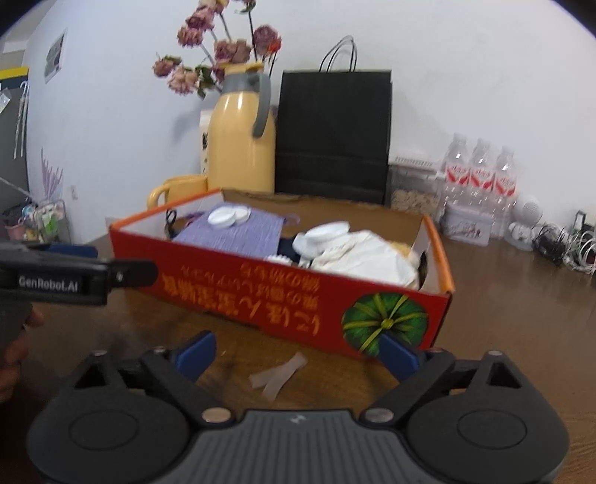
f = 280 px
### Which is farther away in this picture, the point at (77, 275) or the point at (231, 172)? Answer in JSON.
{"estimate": "point at (231, 172)"}

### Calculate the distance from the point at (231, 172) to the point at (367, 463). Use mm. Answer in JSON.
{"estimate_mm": 521}

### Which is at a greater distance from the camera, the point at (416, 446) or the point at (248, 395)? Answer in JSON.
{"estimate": "point at (248, 395)"}

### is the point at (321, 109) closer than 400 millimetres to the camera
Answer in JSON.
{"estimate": false}

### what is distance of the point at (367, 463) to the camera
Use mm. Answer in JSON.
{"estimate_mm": 41}

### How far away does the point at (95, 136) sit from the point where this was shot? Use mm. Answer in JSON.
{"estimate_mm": 944}

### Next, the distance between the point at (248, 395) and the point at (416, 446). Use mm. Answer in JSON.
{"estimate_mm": 145}

